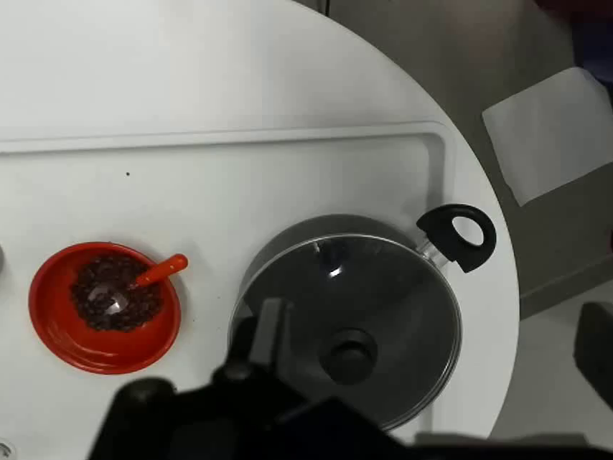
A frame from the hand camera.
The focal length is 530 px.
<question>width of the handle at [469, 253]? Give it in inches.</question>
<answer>3.0</answer>
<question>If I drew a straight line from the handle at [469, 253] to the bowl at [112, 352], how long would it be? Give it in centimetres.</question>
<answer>43.3</answer>
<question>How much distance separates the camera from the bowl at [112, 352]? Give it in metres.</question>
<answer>0.632</answer>
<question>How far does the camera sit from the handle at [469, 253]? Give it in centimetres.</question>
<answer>56.3</answer>
